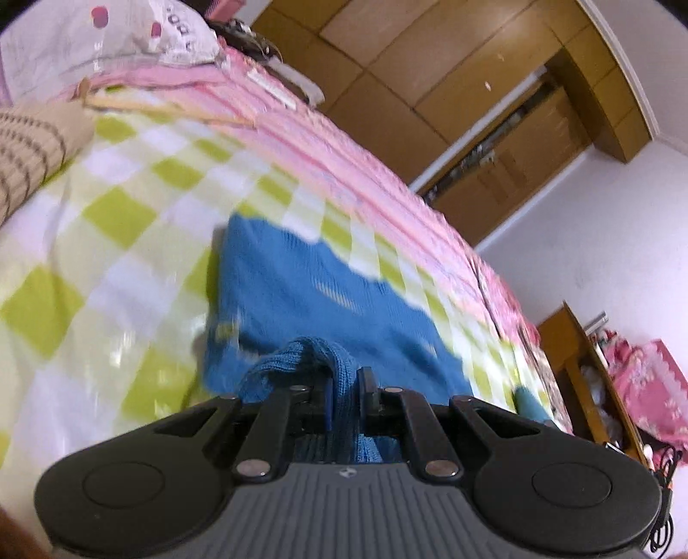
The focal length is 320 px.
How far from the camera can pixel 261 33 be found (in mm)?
1534

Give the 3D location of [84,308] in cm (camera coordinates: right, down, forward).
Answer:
(-17.1, 0.6, 15.7)

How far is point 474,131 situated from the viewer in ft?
7.37

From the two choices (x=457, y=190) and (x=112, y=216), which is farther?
(x=457, y=190)

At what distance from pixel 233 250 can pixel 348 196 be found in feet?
1.46

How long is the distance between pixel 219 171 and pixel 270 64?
1.09 m

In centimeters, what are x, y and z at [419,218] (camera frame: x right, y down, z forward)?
(22.8, -24.9, 96.2)

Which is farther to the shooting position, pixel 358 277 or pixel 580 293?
pixel 580 293

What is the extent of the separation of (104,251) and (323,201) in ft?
1.30

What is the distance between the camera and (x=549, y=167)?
2.48m

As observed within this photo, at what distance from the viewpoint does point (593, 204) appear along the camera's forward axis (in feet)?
7.07

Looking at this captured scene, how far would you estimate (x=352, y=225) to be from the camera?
1.780ft

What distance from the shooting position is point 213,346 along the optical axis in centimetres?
20.1

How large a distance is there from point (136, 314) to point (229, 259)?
0.09m

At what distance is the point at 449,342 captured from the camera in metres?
0.50

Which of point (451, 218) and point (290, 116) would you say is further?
point (451, 218)

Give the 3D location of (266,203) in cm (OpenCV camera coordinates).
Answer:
(-10.2, -12.0, 38.8)

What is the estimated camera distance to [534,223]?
2693 millimetres

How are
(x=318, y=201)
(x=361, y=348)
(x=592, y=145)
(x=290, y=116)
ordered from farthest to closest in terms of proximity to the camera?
(x=592, y=145), (x=290, y=116), (x=318, y=201), (x=361, y=348)

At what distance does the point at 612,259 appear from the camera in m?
1.83

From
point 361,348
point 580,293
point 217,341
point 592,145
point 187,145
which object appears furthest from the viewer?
point 592,145

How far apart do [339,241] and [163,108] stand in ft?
1.17

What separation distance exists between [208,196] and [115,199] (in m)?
0.11
